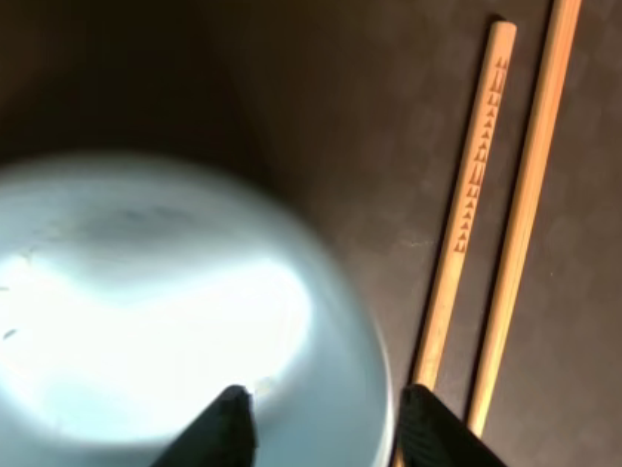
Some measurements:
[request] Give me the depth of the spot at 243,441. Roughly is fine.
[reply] Its depth is about 0.09 m.
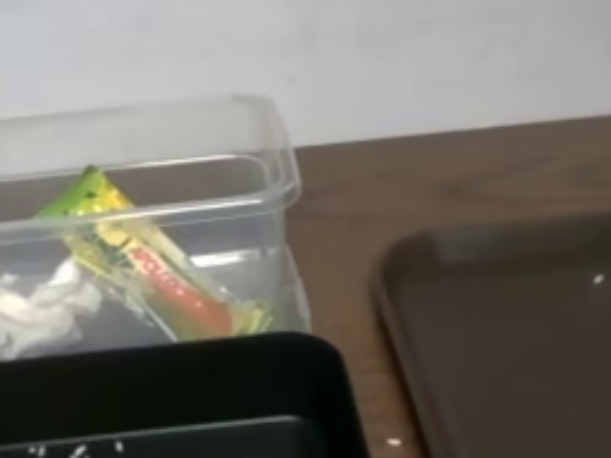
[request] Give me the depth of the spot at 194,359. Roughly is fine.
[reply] Its depth is about 0.33 m.
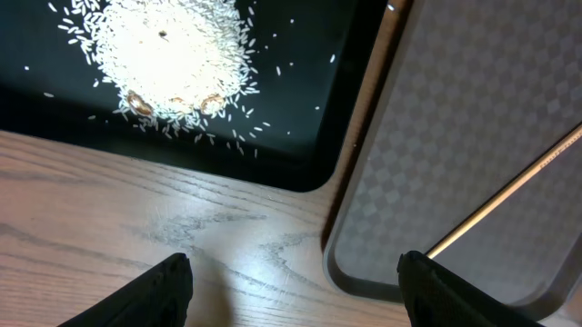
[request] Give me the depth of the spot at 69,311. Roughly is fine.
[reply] Its depth is about 0.27 m.
